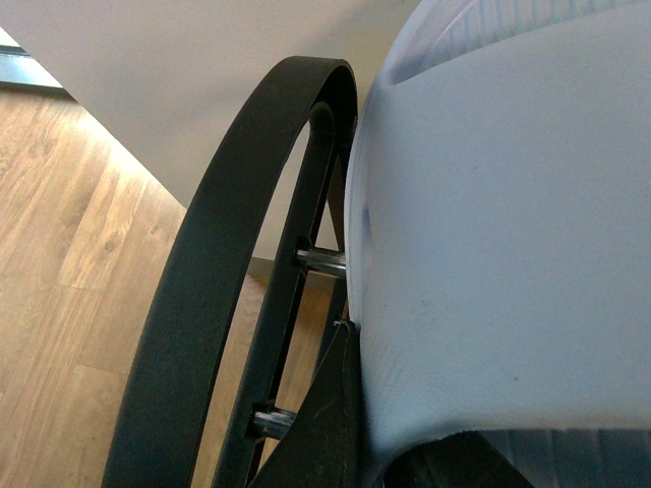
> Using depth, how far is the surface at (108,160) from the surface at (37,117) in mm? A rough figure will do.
As the crow flies, the surface at (108,160) to the surface at (37,117) is 224 mm.
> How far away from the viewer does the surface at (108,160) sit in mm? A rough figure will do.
The distance between the lens and the surface at (108,160) is 811 mm.
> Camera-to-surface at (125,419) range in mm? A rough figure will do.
Seen from the camera, the surface at (125,419) lies at a depth of 72 mm.
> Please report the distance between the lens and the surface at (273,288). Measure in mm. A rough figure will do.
Judging by eye, the surface at (273,288) is 134 mm from the camera.
